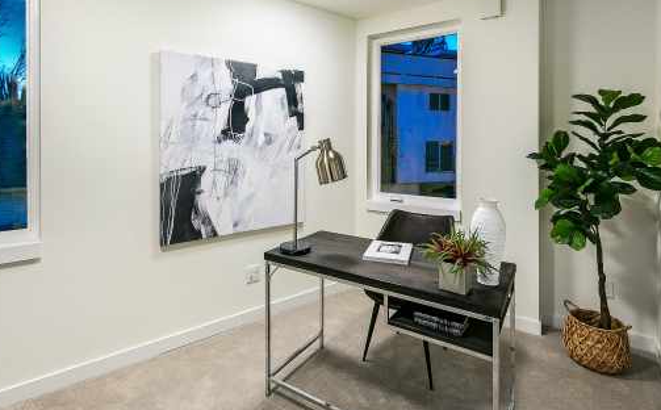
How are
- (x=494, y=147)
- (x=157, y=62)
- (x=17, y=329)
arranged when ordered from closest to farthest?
(x=17, y=329) → (x=157, y=62) → (x=494, y=147)

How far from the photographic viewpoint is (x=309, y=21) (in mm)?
3533

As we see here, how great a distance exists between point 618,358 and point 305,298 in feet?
7.14

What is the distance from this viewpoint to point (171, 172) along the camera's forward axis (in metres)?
2.69

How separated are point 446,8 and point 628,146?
5.59ft

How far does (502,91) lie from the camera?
3180 millimetres

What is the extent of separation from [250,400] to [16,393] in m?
1.21

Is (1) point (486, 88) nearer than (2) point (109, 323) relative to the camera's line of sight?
No

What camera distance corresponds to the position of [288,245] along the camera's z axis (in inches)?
89.9

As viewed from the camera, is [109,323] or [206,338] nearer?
[109,323]

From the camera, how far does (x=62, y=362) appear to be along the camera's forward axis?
7.63 ft

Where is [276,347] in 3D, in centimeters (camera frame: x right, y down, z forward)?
(-36, 95, 284)

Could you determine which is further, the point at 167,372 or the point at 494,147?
the point at 494,147

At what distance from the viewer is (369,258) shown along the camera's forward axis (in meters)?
2.14

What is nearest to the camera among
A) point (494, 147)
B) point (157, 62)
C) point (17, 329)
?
point (17, 329)

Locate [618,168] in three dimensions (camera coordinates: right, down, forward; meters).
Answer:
(1.58, -0.20, 2.43)

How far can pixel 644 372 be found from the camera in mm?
2618

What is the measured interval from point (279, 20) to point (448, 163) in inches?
71.2

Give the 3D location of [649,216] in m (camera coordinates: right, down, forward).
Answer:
(2.04, 0.07, 2.85)

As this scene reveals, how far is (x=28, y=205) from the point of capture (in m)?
2.21

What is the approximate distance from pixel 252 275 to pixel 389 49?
2.37 metres

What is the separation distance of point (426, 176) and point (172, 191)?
2177 millimetres

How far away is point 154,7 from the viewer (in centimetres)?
257
